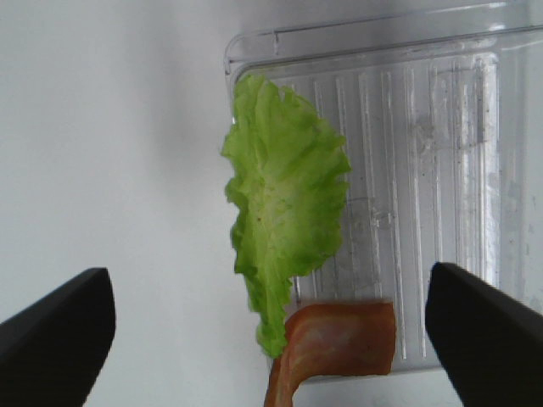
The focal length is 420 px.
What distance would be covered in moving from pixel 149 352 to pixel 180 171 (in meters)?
0.109

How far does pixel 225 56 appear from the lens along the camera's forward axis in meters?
0.206

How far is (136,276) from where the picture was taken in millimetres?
234

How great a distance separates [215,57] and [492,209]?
6.36 inches

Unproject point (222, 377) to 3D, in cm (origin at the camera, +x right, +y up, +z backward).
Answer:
(-2.8, -11.3, -24.8)

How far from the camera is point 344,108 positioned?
211 millimetres

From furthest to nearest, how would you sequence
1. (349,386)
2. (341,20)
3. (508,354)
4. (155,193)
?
1. (349,386)
2. (155,193)
3. (341,20)
4. (508,354)

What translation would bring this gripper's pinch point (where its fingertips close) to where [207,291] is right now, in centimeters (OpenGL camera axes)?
(-3.5, -2.8, -11.5)

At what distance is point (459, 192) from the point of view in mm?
219

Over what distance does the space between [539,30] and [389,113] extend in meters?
0.079

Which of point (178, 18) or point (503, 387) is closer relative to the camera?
point (503, 387)

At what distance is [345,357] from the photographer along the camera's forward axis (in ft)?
0.771

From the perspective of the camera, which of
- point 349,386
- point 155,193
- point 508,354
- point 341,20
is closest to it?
point 508,354

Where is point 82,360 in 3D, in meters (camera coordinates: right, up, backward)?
(-0.045, -0.042, -0.102)

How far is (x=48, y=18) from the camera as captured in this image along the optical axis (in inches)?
8.03

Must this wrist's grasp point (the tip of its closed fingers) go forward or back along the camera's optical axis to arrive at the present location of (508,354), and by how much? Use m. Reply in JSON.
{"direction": "back", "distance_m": 0.035}

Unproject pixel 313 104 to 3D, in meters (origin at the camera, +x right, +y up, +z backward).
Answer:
(0.022, 0.040, -0.210)

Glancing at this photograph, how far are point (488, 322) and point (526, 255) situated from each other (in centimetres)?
16.2

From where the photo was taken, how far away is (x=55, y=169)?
0.724ft

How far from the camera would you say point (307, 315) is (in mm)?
228

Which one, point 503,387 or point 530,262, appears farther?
point 530,262

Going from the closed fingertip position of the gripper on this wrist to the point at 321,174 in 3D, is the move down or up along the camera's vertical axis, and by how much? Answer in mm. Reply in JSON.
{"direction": "up", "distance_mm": 37}

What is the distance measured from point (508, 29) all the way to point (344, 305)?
16.2 cm

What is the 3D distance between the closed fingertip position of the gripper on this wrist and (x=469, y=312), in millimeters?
52

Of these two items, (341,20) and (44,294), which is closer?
(341,20)

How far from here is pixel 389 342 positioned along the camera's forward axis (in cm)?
23.3

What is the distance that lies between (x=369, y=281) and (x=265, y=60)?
0.428 ft
